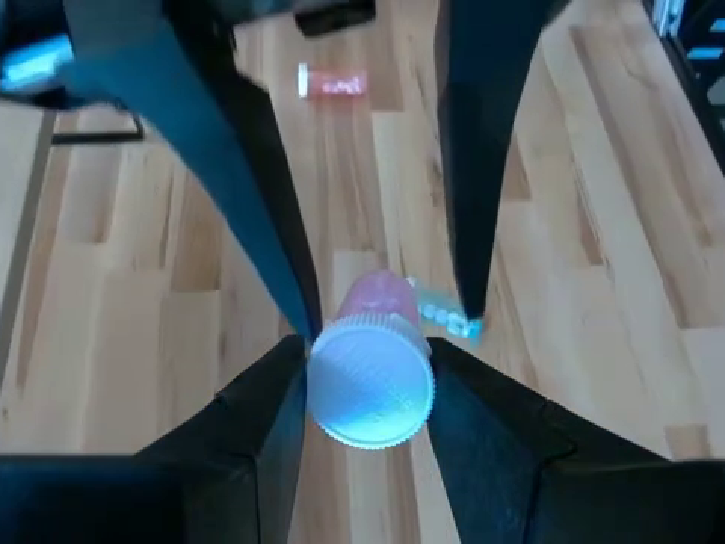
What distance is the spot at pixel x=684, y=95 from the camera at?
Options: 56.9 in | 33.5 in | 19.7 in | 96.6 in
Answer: 19.7 in
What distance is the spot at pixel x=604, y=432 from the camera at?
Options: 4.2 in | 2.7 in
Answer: 2.7 in
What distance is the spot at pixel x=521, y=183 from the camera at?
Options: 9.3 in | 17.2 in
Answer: 17.2 in
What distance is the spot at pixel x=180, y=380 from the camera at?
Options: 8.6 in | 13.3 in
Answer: 13.3 in
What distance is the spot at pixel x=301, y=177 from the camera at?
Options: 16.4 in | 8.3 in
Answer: 16.4 in
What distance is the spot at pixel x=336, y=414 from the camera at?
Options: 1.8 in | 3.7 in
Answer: 3.7 in
